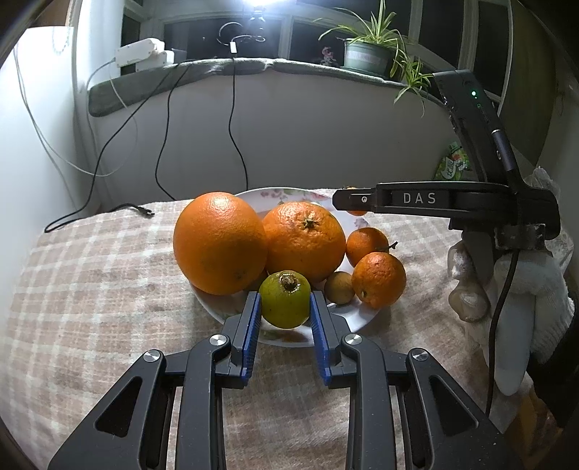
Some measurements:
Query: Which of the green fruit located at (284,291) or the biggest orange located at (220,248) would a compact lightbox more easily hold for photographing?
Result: The green fruit.
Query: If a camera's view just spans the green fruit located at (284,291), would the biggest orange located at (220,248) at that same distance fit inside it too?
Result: No.
